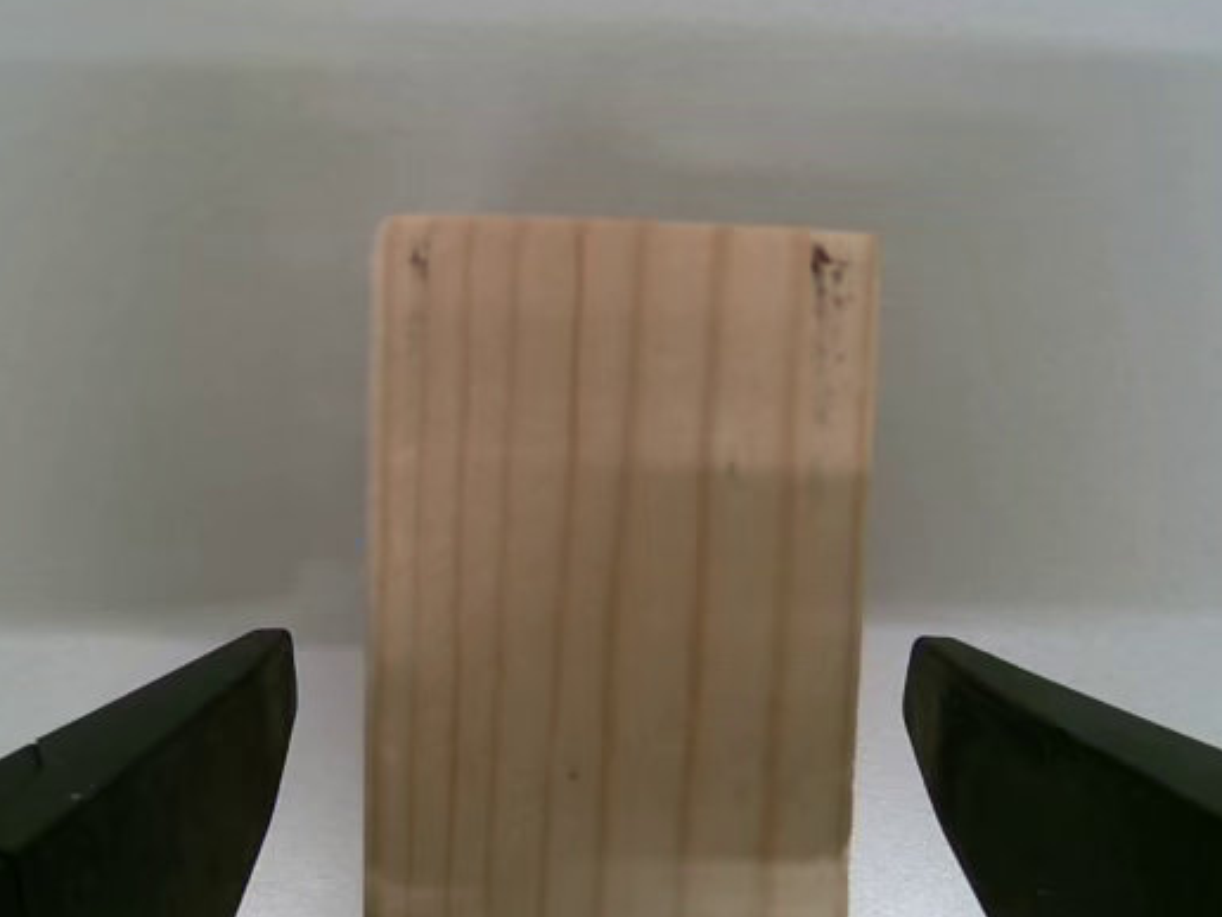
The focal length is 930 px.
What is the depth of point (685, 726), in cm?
6.7
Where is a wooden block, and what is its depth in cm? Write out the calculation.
Location: (619, 411)
Edges: (372, 641), (857, 651)
Apparent size = √((857 − 372)² + (651 − 641)²) = 485 px
Real size ≈ 3.5 cm
Depth = focal length × real size ÷ apparent size = 930 × 3.5 ÷ 485 = 6.7 cm
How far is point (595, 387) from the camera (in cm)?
6.6
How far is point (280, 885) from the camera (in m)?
0.130
